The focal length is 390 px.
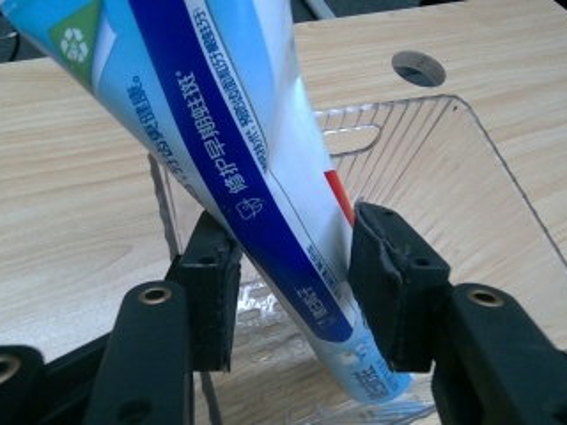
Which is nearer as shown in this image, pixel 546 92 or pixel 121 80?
pixel 121 80

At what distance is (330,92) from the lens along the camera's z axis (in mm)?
309

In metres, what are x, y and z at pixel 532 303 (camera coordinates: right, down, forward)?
(0.079, 0.029, 0.127)

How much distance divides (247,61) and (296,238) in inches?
1.60

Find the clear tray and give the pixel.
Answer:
(505,202)

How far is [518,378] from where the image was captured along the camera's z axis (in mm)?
53

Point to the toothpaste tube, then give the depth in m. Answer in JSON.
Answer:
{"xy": [238, 149], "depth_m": 0.076}

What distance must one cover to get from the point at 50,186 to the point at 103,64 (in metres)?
0.186

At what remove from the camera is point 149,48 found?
0.211 feet

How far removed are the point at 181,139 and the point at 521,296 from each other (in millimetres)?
120

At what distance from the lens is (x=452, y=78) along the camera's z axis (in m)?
0.347

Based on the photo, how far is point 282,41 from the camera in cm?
7.4

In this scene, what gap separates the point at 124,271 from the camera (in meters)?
0.201

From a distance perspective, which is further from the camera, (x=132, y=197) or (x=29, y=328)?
(x=132, y=197)

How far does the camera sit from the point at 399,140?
14.6 centimetres

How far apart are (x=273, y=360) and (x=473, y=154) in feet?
0.426

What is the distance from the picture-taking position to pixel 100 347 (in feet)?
0.208

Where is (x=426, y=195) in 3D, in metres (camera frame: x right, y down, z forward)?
(0.057, -0.007, 0.158)

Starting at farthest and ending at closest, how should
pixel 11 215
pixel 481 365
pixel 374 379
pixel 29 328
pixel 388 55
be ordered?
pixel 388 55 > pixel 11 215 > pixel 29 328 > pixel 374 379 > pixel 481 365
